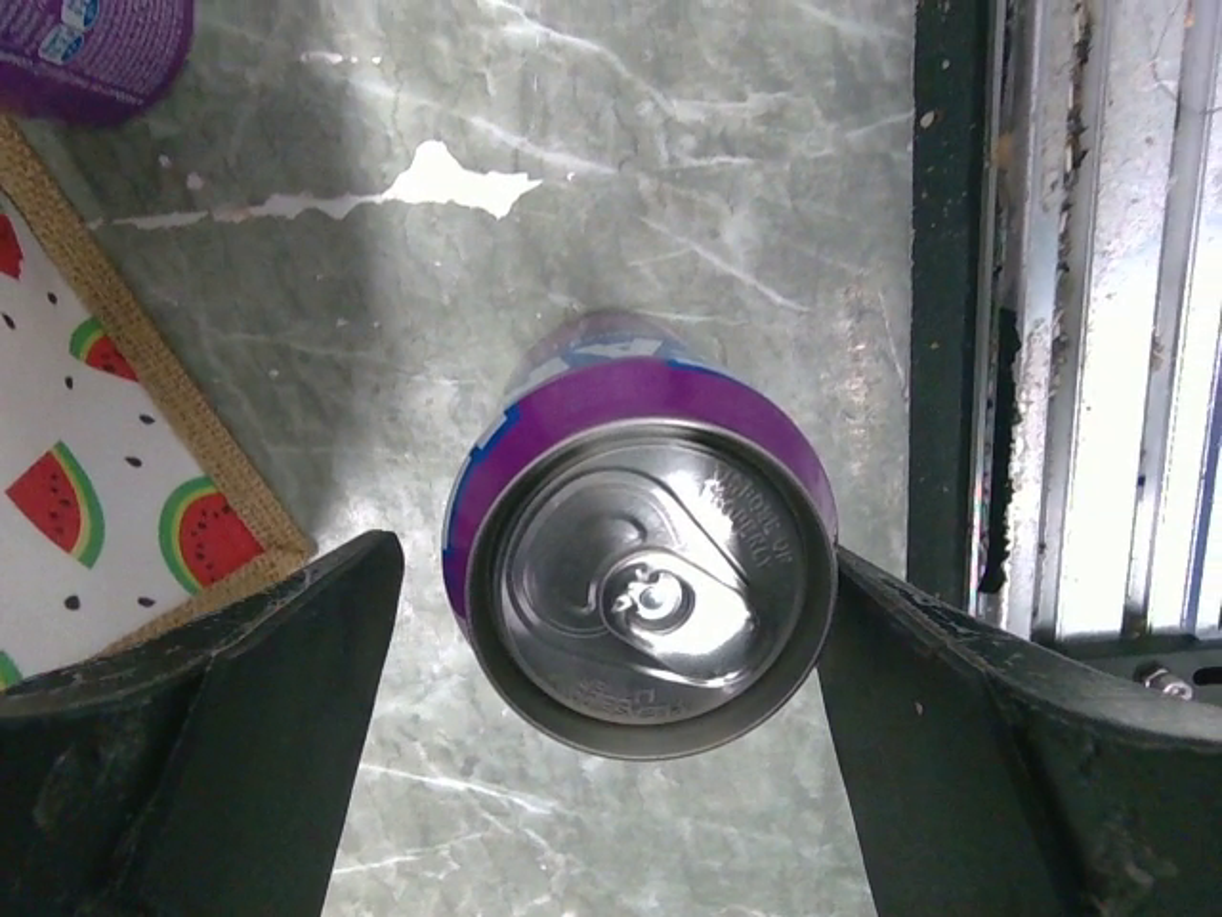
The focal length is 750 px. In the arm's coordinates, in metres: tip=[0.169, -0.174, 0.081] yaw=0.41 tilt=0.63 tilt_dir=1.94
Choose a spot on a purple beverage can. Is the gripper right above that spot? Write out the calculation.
Purple beverage can: at (638, 554)
Where the gripper would land: (615, 557)
Gap right in the image ≈ 0.003 m
Gap up in the image ≈ 0.016 m
Image right, in the arm's axes = (cos(yaw), sin(yaw)) = (cos(0.41), sin(0.41)) = (0.917, 0.399)
Image up, in the arm's axes = (-sin(yaw), cos(yaw)) = (-0.399, 0.917)
Move = gap right × image right + gap up × image up = 0.003 × (0.917, 0.399) + 0.016 × (-0.399, 0.917) = (-0.004, 0.016) m
New position = tip + move = (0.169, -0.174) + (-0.004, 0.016) = (0.165, -0.158) m
Distance to move = √((-0.004)² + 0.016²) = 0.016 m
Lined up (within 0.02 m)? 0.016 < 0.02, so yes
